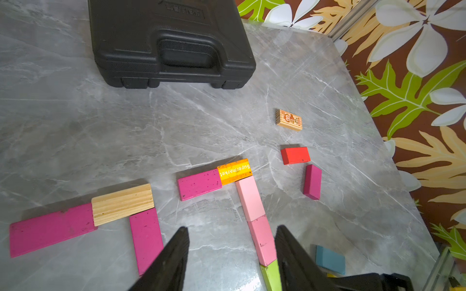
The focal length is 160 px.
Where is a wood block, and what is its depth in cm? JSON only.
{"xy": [122, 204], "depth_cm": 19.0}
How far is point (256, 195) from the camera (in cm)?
26.4
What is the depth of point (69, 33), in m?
0.236
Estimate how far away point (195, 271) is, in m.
0.211
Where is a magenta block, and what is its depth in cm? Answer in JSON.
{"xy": [50, 230], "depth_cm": 16.0}
